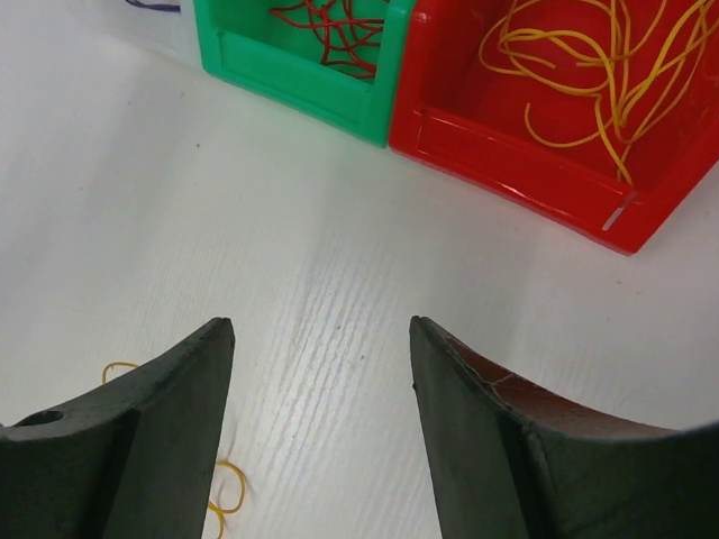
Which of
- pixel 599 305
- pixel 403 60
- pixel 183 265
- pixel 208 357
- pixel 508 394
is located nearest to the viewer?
pixel 508 394

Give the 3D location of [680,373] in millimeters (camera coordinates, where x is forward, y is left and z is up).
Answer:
(226, -142, -46)

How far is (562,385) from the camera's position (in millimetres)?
237

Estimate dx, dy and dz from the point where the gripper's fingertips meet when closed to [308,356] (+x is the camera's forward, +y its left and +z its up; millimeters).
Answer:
(120, 16, -31)

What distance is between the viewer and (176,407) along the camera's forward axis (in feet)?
0.30

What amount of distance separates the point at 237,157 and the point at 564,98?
0.602 ft

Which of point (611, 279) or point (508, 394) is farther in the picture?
point (611, 279)

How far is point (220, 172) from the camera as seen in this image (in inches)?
11.70

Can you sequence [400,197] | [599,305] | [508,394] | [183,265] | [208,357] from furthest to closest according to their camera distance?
1. [183,265]
2. [400,197]
3. [599,305]
4. [208,357]
5. [508,394]

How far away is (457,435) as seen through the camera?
0.10 metres

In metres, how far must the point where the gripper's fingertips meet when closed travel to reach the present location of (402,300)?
0.12

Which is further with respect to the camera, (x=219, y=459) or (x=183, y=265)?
(x=183, y=265)

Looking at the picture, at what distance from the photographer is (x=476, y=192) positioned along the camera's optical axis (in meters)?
0.26

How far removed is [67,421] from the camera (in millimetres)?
68

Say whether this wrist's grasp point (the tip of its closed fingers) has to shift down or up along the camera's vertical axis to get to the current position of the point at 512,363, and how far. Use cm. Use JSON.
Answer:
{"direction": "down", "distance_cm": 2.9}

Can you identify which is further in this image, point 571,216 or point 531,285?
point 531,285

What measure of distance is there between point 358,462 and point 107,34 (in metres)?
0.34

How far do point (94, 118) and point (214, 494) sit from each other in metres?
0.26

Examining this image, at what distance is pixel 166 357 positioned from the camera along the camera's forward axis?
106 mm

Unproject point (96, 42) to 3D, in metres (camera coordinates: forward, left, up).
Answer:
(0.337, 0.191, 0.165)

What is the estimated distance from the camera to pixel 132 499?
0.230 ft

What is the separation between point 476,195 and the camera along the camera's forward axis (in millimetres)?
257

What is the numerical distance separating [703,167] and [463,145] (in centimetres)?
8.8

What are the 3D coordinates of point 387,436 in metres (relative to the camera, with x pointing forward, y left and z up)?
(0.253, -0.014, -0.086)

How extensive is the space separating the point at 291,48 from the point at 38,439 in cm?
28.0

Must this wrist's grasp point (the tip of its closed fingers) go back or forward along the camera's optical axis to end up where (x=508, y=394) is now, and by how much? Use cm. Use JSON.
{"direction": "back", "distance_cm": 6.1}

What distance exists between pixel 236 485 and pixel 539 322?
0.19 meters
